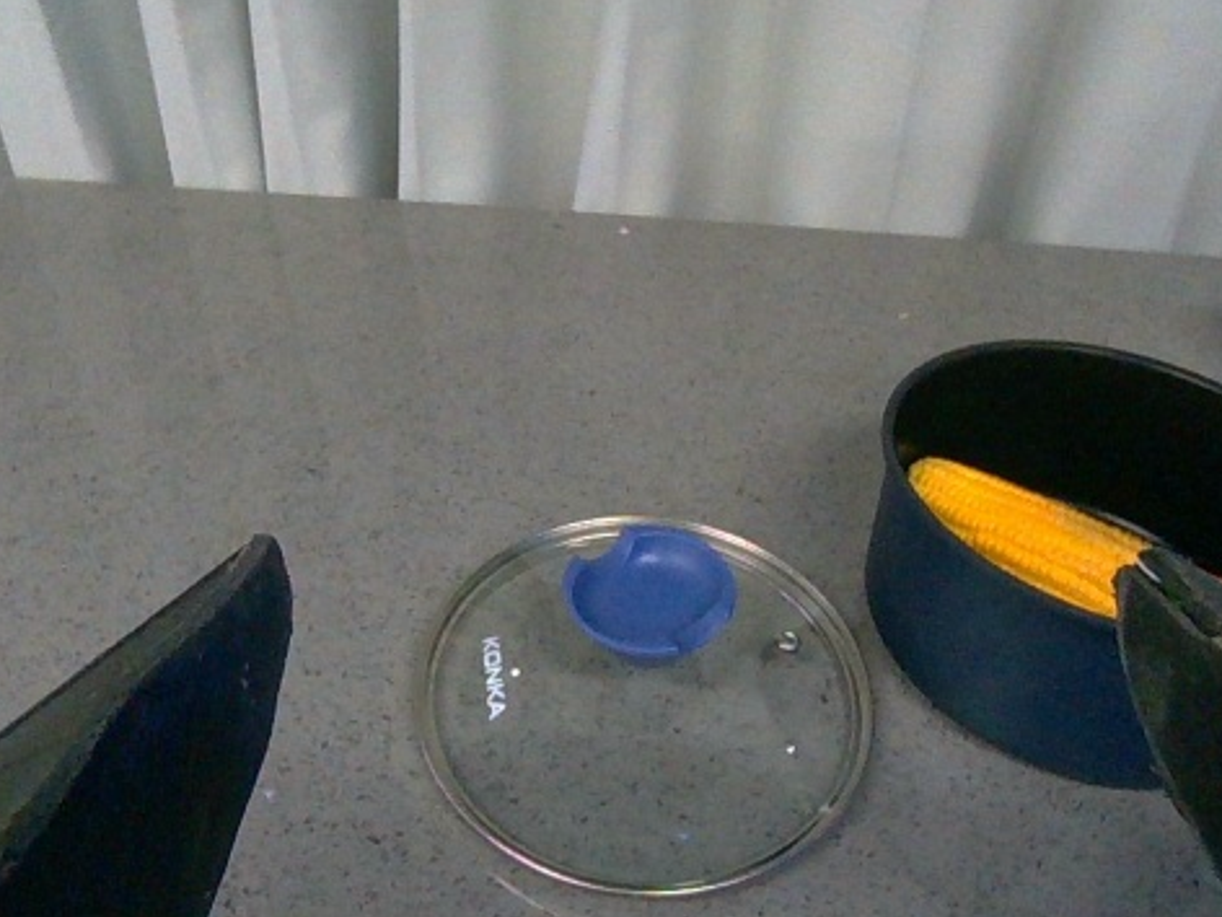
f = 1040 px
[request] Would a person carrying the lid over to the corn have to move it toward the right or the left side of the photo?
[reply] right
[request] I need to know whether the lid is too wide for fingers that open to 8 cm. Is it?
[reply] Yes
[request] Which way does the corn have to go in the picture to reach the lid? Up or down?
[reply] down
